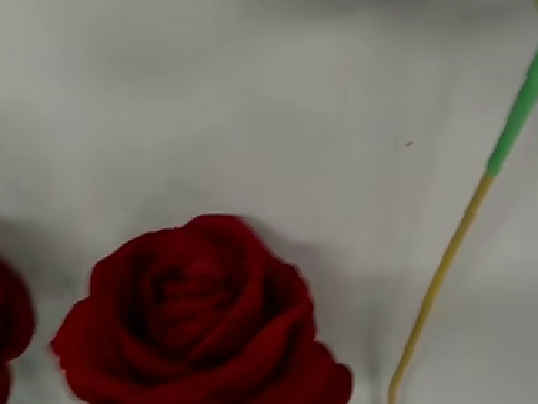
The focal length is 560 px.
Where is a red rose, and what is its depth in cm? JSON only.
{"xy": [199, 343], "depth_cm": 15.8}
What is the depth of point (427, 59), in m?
0.162
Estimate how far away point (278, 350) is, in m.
0.153
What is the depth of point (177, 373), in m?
0.148
